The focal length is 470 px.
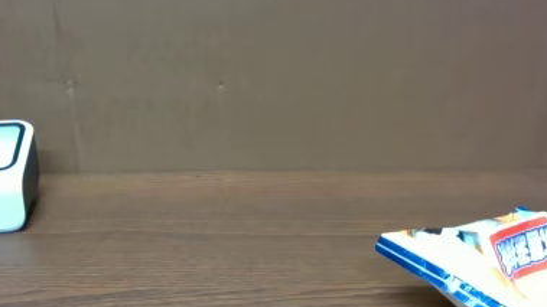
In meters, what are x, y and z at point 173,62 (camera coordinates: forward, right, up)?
(0.585, -0.126, 0.113)

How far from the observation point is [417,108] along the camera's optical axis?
64.6cm

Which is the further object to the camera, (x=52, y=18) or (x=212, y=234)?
(x=52, y=18)

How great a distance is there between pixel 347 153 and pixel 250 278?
11.46 inches

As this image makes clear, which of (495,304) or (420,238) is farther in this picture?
(420,238)

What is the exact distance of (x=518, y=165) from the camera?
0.693 meters

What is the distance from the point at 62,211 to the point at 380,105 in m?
0.418

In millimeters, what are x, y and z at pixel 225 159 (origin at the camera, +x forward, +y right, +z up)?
(635, -66, -8)

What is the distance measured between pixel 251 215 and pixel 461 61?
0.331 m

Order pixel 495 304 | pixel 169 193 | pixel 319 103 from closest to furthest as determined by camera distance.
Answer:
pixel 495 304
pixel 169 193
pixel 319 103

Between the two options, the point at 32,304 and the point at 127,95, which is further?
the point at 127,95

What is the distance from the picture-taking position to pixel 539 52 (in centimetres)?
64.0

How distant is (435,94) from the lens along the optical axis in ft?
2.105

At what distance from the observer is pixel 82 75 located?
0.574m

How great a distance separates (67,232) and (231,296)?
203 millimetres

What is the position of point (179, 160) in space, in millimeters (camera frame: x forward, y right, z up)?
(628, -128, -10)

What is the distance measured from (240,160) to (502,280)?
366 mm

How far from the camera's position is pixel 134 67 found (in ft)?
1.902

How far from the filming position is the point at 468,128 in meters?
0.665

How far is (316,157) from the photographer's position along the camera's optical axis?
652 millimetres

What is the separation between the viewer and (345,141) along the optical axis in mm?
649

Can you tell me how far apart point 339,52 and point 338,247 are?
25.6 centimetres

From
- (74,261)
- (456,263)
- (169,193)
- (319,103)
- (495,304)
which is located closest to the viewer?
(495,304)
